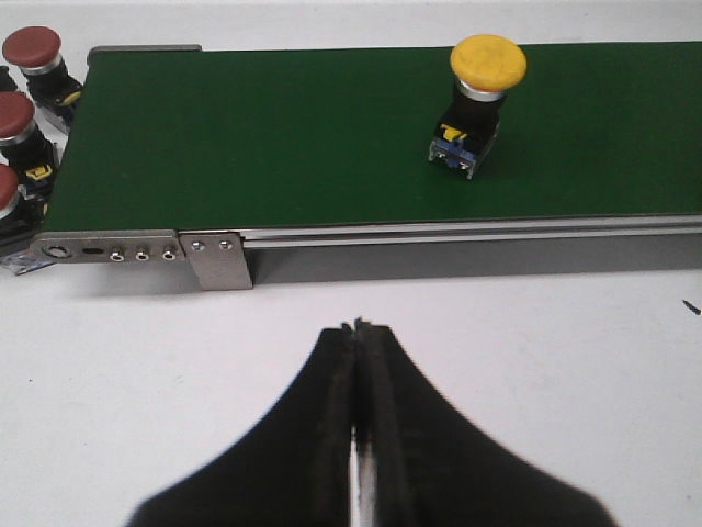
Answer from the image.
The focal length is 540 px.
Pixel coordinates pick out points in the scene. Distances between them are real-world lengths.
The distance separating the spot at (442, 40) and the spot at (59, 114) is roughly 0.329 metres.
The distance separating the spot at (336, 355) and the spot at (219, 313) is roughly 0.264 metres.
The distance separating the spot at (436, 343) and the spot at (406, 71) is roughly 0.186 metres.
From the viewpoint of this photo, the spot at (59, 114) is 0.405 metres away.
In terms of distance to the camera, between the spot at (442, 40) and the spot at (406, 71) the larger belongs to the spot at (442, 40).
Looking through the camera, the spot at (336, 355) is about 0.105 metres away.
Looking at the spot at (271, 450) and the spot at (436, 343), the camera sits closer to the spot at (271, 450).
